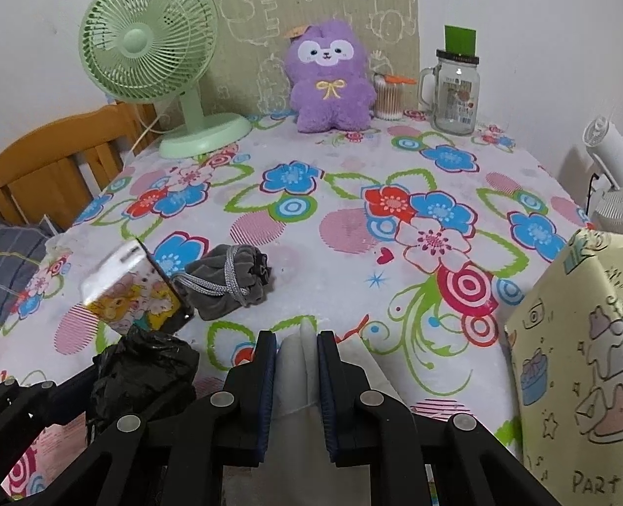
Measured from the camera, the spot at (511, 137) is 44 cm away.
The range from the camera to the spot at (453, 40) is 34 cm.
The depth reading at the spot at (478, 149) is 40 cm.
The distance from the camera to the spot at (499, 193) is 30 cm.
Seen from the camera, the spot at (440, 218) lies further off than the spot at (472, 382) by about 12 cm.
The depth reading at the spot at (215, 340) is 19 cm.
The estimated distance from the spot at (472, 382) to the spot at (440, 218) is 17 cm.
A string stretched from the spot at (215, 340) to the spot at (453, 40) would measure 50 cm.
